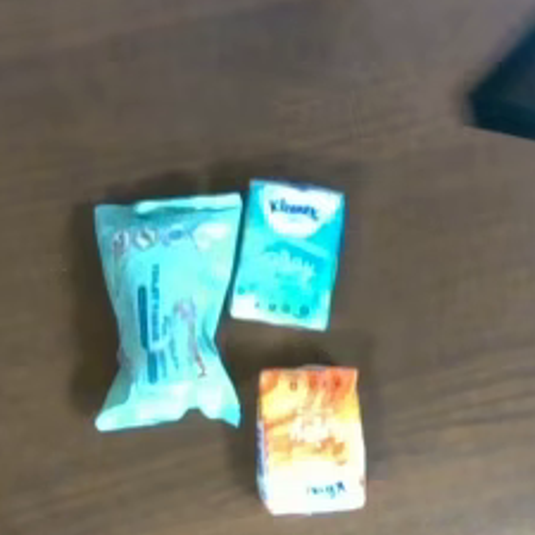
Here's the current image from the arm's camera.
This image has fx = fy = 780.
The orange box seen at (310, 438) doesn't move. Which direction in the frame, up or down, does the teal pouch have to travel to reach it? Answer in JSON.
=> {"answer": "down"}
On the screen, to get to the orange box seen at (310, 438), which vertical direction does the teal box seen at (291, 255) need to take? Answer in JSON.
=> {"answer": "down"}
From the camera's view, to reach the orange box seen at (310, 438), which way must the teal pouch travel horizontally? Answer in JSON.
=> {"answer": "right"}
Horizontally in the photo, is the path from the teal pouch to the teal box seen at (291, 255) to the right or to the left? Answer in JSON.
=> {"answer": "right"}
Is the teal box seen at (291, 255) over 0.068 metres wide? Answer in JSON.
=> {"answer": false}
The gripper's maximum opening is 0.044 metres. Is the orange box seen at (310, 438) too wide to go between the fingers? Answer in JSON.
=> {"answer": true}
